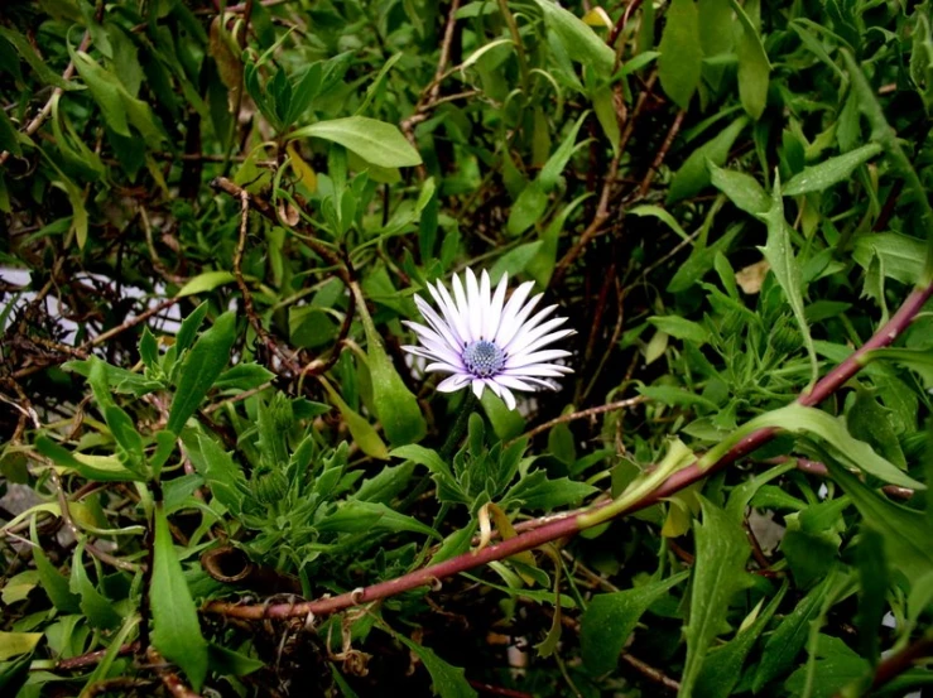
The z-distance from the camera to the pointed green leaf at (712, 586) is 363 mm.
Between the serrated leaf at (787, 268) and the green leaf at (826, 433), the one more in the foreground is the green leaf.
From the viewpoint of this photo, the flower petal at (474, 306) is 475 mm away.
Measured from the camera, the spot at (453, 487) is 407 mm away.
